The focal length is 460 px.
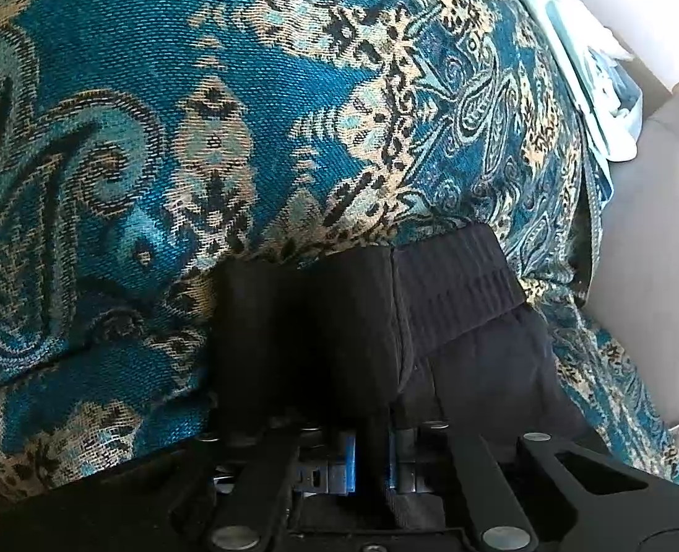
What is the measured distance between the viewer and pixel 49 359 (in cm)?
11.2

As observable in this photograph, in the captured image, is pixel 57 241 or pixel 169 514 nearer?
pixel 169 514

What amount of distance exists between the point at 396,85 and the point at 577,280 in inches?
15.95

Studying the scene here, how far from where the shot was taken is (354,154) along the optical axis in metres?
0.161

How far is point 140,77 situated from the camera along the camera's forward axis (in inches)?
3.85

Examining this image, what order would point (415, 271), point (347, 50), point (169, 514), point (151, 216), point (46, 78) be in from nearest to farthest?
point (169, 514) < point (46, 78) < point (151, 216) < point (347, 50) < point (415, 271)

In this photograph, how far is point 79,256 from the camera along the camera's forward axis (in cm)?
10.3

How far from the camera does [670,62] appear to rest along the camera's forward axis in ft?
2.038

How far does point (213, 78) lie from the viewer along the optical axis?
11.1 centimetres

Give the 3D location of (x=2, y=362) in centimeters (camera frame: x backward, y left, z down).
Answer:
(-10.2, 9.5, 2.3)

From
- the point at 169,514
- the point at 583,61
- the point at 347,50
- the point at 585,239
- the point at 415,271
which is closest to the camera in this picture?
the point at 169,514

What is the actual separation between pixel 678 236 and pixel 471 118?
40.2cm

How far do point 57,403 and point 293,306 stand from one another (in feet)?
0.254

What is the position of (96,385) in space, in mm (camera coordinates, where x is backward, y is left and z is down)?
(-112, 67, 29)

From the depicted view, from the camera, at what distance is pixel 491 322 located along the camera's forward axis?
0.199 metres

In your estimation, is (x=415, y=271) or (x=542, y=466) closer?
(x=542, y=466)

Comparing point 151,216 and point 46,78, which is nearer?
point 46,78

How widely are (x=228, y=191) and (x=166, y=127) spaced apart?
2.7 centimetres

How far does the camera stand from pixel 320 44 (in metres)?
0.134

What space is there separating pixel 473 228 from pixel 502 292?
1.39 inches

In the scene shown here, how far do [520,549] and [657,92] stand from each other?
2.500ft

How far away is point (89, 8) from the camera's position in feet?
0.277

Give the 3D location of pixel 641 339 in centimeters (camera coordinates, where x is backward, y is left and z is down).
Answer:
(-44.8, -34.8, 7.1)
